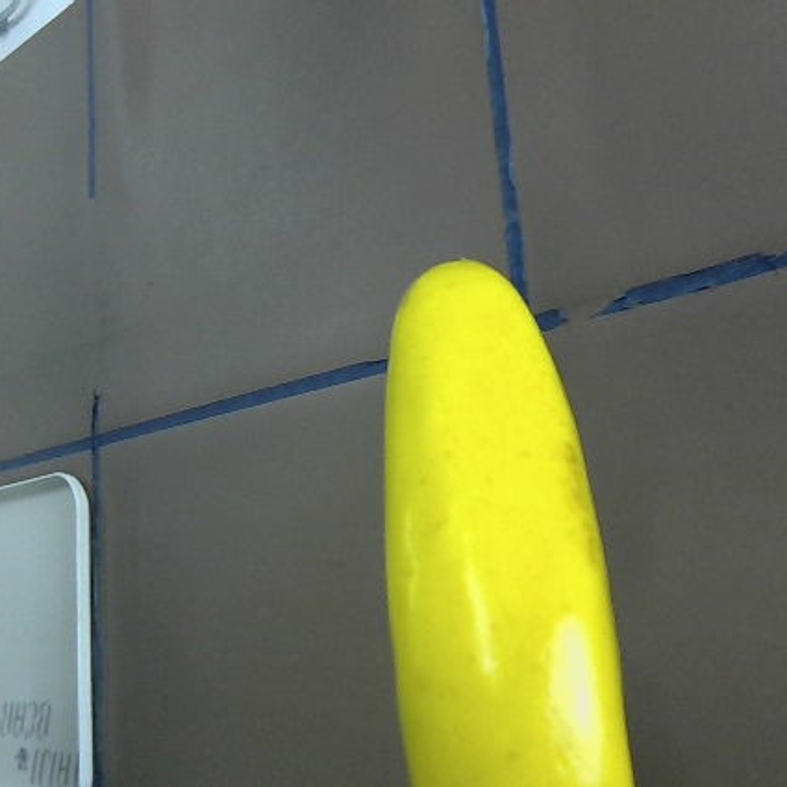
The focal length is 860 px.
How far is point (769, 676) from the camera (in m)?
0.364
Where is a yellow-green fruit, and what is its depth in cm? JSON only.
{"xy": [510, 689], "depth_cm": 13.6}
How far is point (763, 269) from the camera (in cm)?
37.9
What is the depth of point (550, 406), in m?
0.168
